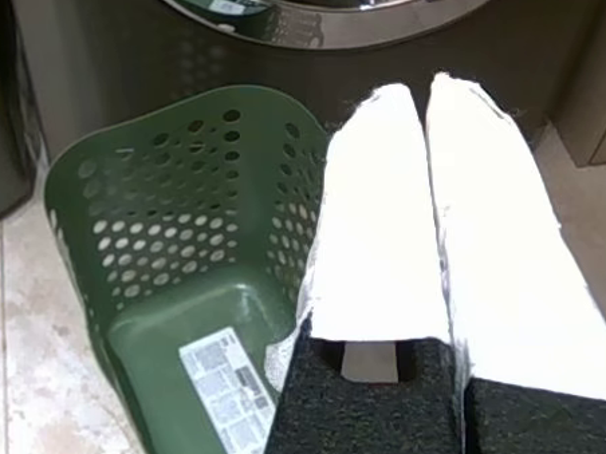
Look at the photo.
Quick one: depth of the basket at (x=173, y=251) (centimetres)? A rough figure will do. Leave out the unit.
Answer:
101
Roughly how far is pixel (x=602, y=106) from pixel (x=239, y=381) in the actual scene (centimetres)? A rough figure will do. Leave out the unit.
Answer:
58
camera to pixel (x=602, y=106) distance pls
[centimetres] A rough figure will do. Leave out the unit.
Answer:
110
Tell me how far it is between pixel (x=594, y=146) and the basket at (x=173, y=251). [centimetres] A rough figure will do. Leave out the unit.
Answer:
58
